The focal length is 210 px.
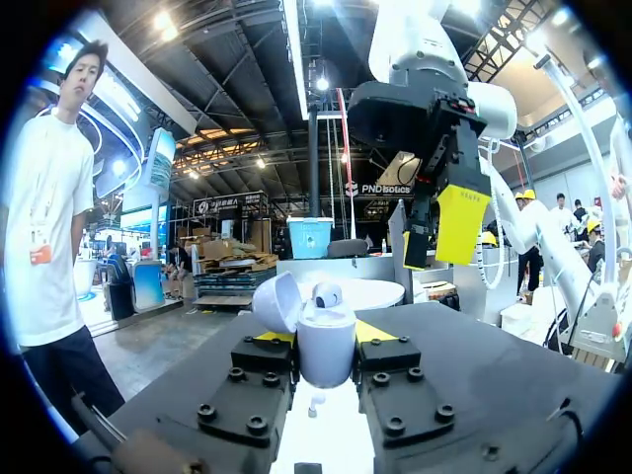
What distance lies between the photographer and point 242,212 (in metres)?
5.197

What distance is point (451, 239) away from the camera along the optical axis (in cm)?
11.8

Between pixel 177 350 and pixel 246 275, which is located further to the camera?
pixel 246 275

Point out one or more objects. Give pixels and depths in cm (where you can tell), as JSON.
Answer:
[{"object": "case", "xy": [326, 344], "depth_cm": 8.3}, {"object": "lid", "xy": [275, 301]}]

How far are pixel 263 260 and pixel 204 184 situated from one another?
180.49 inches

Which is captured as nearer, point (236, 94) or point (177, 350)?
point (177, 350)

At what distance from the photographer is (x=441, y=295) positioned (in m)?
1.866

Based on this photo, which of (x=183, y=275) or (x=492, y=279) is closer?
(x=492, y=279)

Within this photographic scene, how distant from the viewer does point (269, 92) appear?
3526mm

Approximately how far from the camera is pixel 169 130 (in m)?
2.596

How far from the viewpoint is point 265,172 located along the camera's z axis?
6257mm

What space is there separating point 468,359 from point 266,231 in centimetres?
526.9

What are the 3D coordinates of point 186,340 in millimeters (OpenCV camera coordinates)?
(-1397, 989, 1568)

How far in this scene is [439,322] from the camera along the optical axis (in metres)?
0.449

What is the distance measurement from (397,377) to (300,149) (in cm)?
585.4

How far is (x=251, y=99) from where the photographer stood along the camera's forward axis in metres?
3.780

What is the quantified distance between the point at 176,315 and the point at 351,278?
8.436 feet

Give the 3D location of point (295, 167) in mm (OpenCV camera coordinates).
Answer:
(-936, -2339, 6221)
